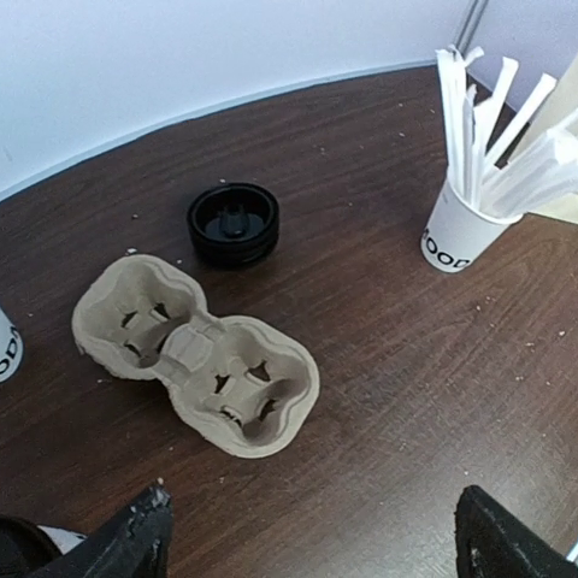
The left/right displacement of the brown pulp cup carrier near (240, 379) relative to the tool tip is 65 millimeters left.
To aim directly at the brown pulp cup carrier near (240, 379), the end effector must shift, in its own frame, down.
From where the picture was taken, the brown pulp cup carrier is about 348 millimeters away.
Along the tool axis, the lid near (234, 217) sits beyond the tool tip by 332 millimeters.
